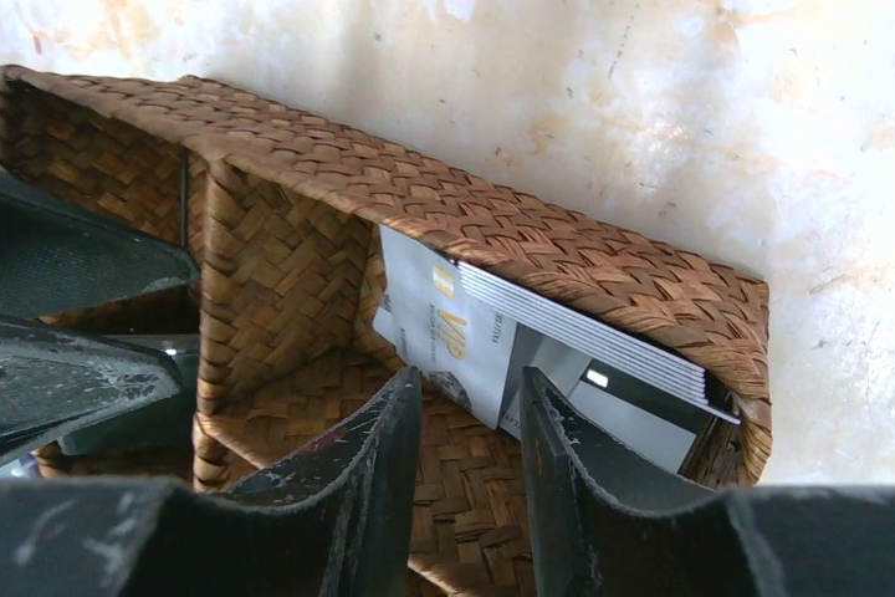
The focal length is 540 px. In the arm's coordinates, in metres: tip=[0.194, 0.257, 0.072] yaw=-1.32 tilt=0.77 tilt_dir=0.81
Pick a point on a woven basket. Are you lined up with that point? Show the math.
Woven basket: at (300, 185)
Where the gripper would land if lowered straight down: (505, 352)
Gap right in the image ≈ -0.038 m
Gap up in the image ≈ 0.051 m
Image right, in the arm's axes = (cos(yaw), sin(yaw)) = (cos(-1.32), sin(-1.32)) = (0.248, -0.969)
Image up, in the arm's axes = (-sin(yaw), cos(yaw)) = (0.969, 0.248)
Move = gap right × image right + gap up × image up = -0.038 × (0.248, -0.969) + 0.051 × (0.969, 0.248) = (0.040, 0.049) m
Target = tip + move = (0.194, 0.257) + (0.040, 0.049) = (0.234, 0.306) m
Length of the move = √(0.040² + 0.049²) = 0.063 m
Lined up (within 0.02 m)? 0.063 ≥ 0.02, so no
